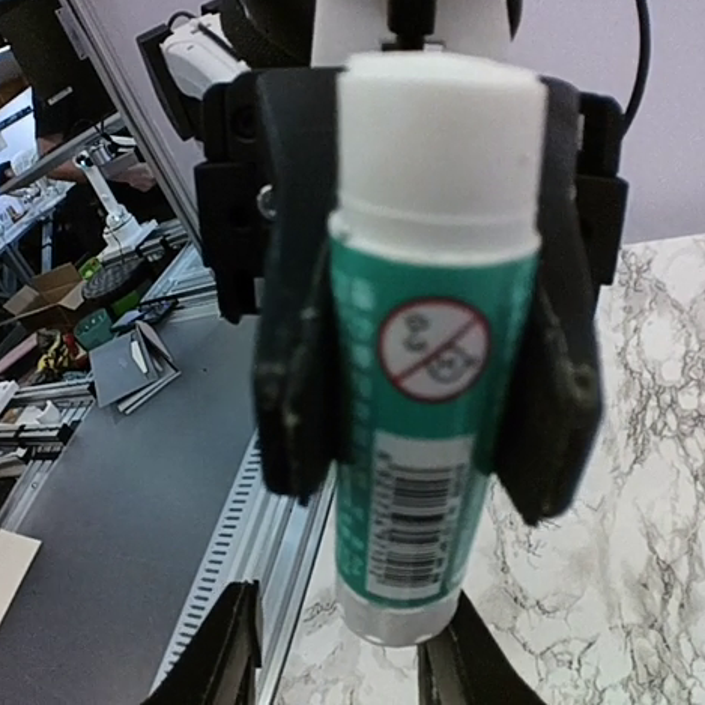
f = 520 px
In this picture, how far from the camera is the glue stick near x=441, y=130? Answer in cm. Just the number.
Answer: 3.5
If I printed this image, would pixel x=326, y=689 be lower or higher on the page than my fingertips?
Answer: lower
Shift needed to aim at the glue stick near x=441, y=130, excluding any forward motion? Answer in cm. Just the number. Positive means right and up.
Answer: 0.8, 8.6
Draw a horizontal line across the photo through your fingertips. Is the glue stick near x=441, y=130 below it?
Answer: no
